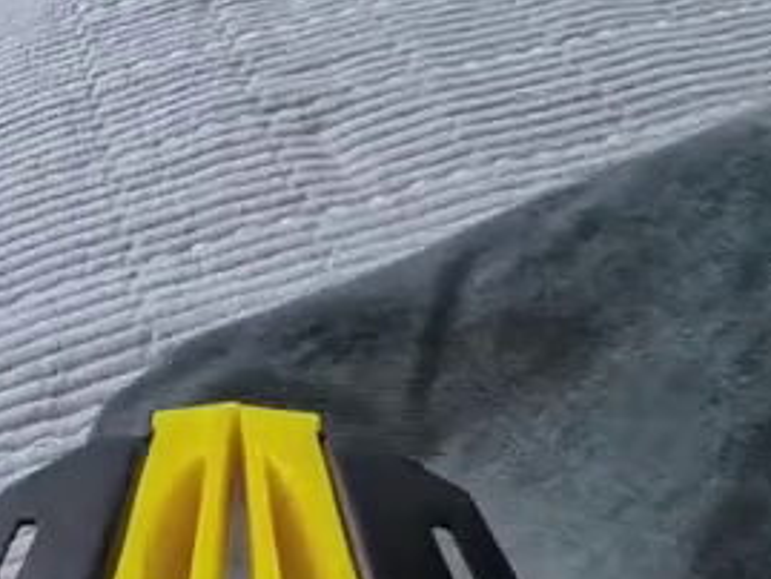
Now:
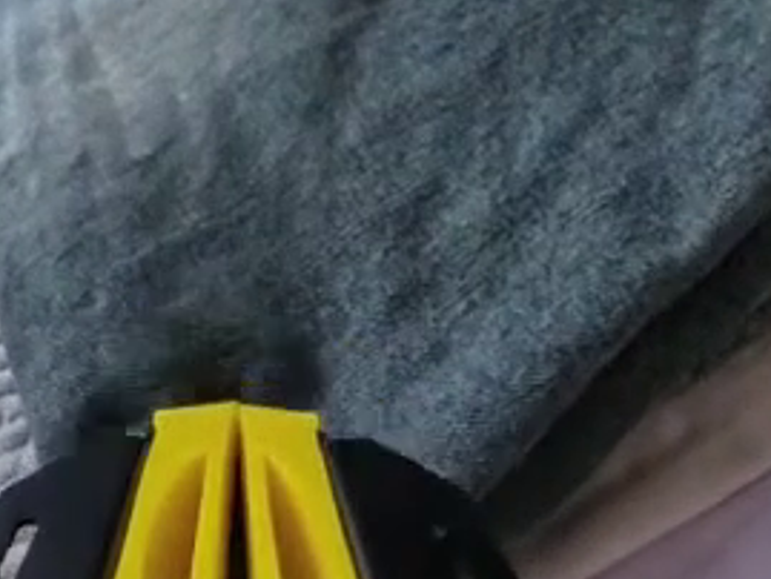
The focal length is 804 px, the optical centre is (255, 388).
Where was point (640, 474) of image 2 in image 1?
out of view
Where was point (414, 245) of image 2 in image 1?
out of view
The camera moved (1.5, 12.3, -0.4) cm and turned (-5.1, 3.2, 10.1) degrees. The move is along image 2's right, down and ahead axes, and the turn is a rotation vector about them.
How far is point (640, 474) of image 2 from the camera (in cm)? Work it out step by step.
Match in image 1: out of view, so can't triangulate
Depth by eye ~ 20.3 cm
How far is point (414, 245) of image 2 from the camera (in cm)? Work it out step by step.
Match in image 1: out of view, so can't triangulate
Depth by eye ~ 19.9 cm
